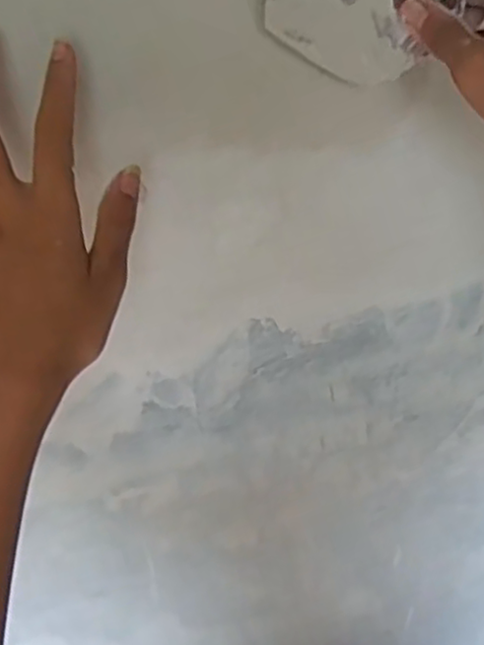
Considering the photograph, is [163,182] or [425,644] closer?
[163,182]

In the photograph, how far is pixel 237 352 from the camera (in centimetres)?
50.8

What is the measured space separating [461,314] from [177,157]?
26.0cm

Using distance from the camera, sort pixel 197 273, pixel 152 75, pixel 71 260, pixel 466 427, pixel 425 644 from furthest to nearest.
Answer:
pixel 425 644, pixel 466 427, pixel 197 273, pixel 152 75, pixel 71 260

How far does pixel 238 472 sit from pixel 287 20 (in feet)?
1.190

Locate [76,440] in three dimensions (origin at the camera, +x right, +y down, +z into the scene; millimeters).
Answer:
(-122, 90, 513)

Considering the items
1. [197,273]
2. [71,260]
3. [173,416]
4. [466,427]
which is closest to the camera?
[71,260]

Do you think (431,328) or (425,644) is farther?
(425,644)

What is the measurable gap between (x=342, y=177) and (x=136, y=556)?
390mm

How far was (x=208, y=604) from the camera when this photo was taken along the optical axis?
0.691m

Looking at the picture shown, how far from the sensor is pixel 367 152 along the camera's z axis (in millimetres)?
436

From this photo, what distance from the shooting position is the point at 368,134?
1.407ft

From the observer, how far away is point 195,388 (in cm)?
51.9

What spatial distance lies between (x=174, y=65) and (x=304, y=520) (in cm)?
43.9

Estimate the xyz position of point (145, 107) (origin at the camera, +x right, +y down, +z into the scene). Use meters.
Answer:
(-0.052, -0.118, 0.397)

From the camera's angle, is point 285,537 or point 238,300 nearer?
point 238,300

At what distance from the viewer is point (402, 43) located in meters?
0.365

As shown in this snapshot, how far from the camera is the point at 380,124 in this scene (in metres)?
0.426

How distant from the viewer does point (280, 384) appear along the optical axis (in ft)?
1.747

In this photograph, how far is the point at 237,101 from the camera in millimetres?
401

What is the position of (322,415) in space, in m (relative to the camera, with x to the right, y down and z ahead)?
(0.070, 0.081, 0.565)

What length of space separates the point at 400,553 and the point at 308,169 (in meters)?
0.475

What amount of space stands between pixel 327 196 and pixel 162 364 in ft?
0.560
